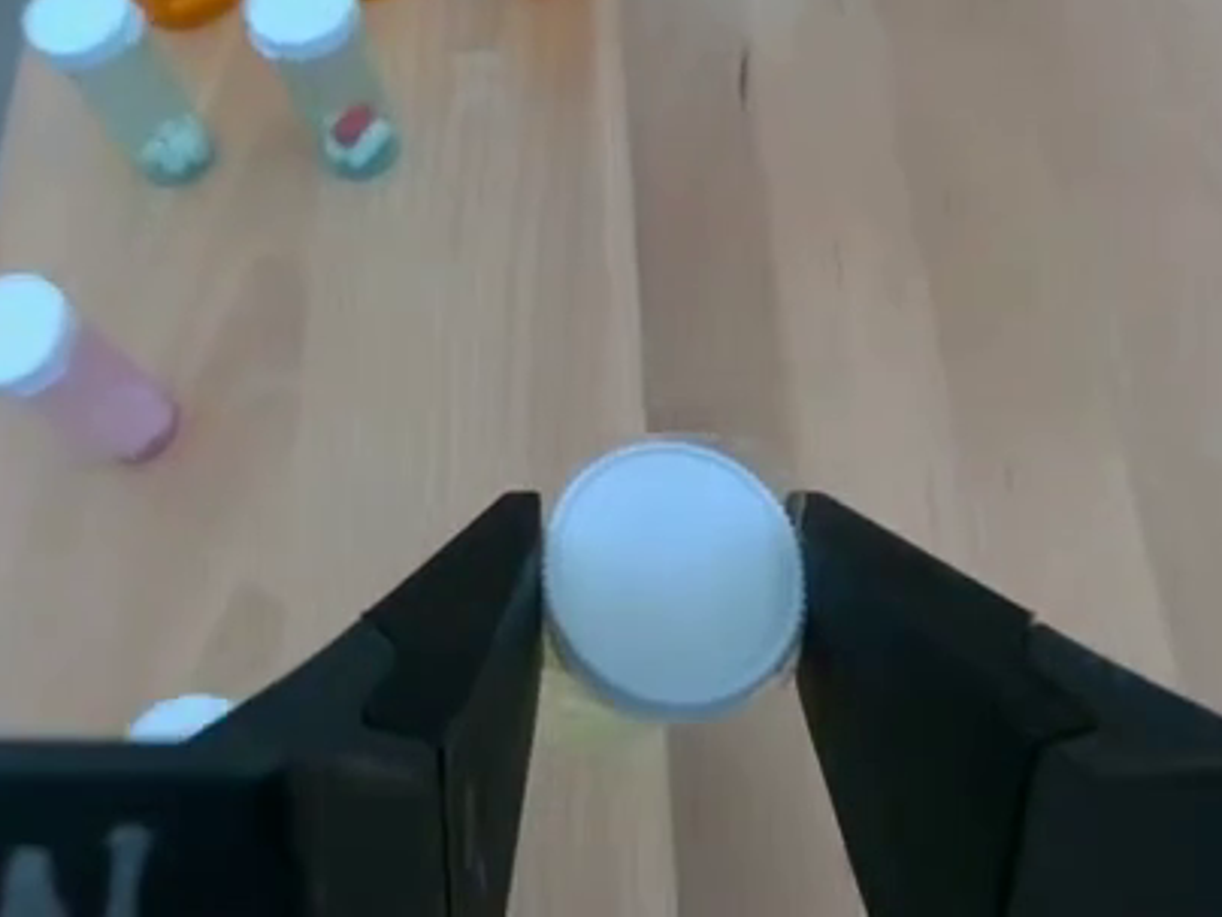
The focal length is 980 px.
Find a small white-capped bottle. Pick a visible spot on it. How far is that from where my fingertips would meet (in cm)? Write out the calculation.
Where the fingertips would meet: at (663, 531), depth ≈ 10.9 cm
Small white-capped bottle: at (676, 573), depth ≈ 9.3 cm
Forward = object depth - fingertip depth = 9.3 - 10.9 = -1.6 cm
Right of the fingertips ≈ 0.0 cm
Down from the fingertips ≈ 0.1 cm
Distance = sqrt(forward^2 + right^2 + down^2) = sqrt((-1.6)^2 + 0.0^2 + 0.1^2) = 1.6 cm
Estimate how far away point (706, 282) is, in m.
0.32
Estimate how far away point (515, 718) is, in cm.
8.4
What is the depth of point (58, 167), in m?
0.30
